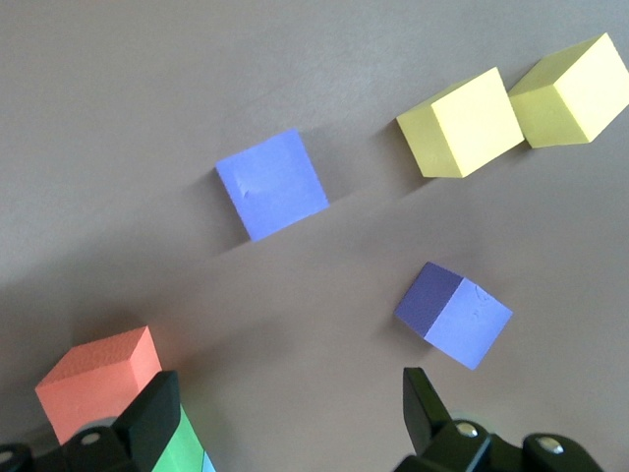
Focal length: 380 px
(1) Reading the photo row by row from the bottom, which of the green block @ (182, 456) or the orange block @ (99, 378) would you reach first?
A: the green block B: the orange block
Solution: A
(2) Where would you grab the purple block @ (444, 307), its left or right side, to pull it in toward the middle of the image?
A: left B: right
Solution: A
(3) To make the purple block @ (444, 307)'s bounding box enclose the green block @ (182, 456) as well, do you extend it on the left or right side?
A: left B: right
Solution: A
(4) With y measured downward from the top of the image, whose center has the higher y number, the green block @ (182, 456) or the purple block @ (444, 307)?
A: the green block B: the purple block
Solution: A
